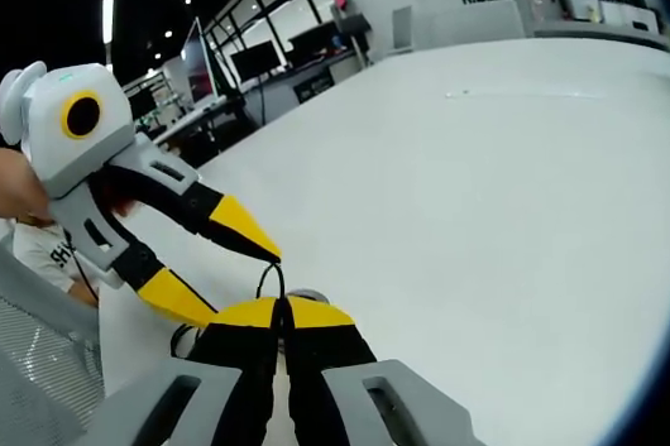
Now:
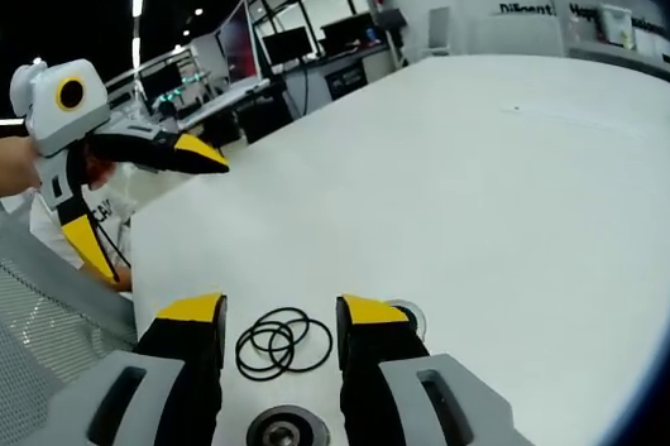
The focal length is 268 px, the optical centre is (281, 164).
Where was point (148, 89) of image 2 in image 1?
hidden
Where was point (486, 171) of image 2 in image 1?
[429, 156]
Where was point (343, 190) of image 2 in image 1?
[286, 191]
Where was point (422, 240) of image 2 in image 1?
[355, 231]
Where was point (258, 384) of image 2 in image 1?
hidden
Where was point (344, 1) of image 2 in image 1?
[310, 12]
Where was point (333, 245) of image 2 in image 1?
hidden
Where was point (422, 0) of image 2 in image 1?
[384, 2]
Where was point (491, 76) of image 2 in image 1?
[447, 65]
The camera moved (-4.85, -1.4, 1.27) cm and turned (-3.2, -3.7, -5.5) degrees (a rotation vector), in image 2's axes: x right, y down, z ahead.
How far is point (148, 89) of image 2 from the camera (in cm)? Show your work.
Same point in image 1: hidden, so can't triangulate
Depth by eye ≈ 301.6 cm
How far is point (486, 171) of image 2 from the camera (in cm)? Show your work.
Same point in image 1: (429, 156)
Lens distortion: too large to triangulate
Depth by eye ≈ 23.1 cm
